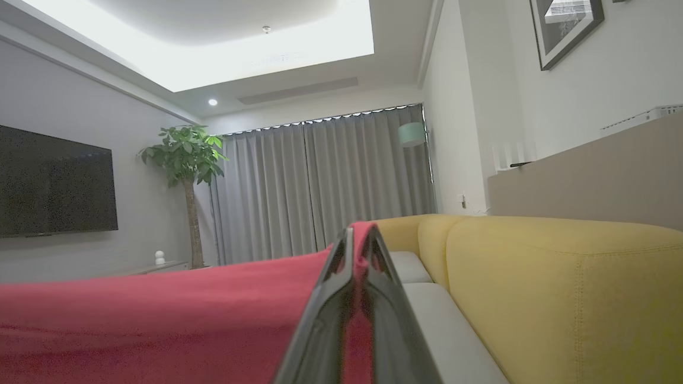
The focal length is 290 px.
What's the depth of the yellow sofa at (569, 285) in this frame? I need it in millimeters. 473 mm.
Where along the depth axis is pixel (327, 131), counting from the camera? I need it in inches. 153.1 in.
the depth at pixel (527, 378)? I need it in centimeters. 57.9 cm.
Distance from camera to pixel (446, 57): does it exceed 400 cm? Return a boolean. False
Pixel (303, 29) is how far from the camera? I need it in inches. 109.6 in.
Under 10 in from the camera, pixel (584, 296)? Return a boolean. False
